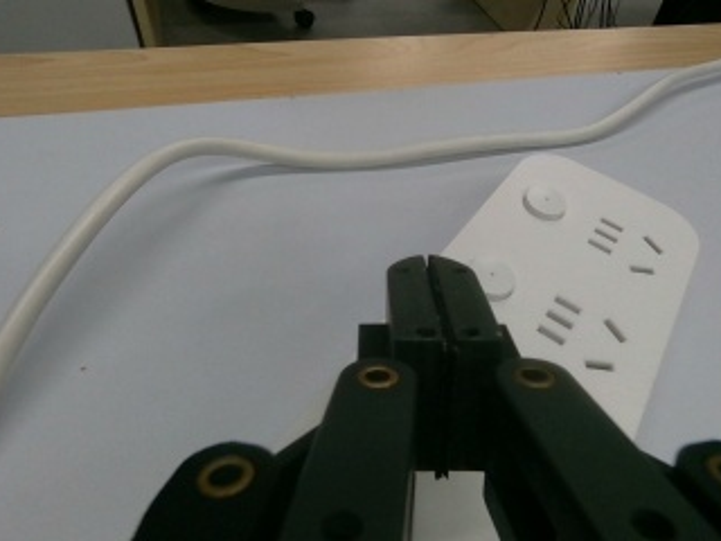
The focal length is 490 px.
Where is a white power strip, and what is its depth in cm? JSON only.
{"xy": [580, 253], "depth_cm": 15.5}
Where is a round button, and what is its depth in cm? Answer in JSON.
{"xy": [544, 199], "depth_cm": 16.6}
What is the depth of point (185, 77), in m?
0.281
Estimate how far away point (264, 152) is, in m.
0.200
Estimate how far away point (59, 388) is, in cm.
14.1
